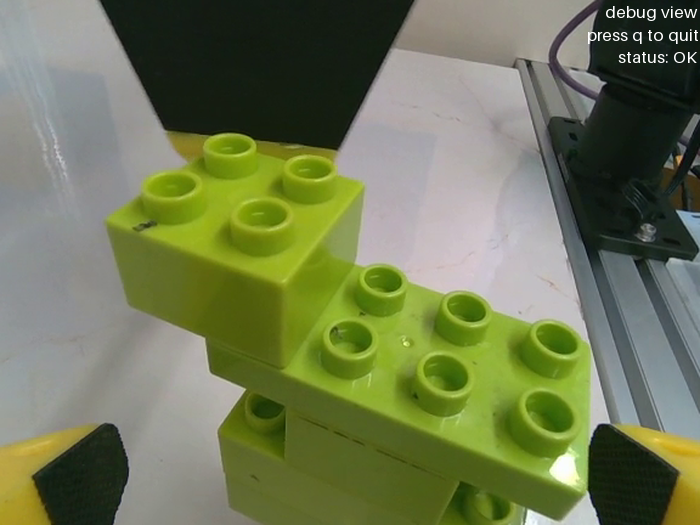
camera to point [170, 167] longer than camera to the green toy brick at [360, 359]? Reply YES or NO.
YES
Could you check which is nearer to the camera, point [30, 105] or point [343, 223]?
point [343, 223]
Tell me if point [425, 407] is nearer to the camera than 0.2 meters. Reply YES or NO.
YES
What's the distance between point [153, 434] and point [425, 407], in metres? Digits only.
0.14
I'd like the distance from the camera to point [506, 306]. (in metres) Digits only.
0.25
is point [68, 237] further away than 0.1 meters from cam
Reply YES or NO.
YES
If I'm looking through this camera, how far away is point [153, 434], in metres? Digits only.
0.18
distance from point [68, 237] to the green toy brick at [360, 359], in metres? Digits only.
0.24
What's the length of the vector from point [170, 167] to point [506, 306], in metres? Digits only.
0.23
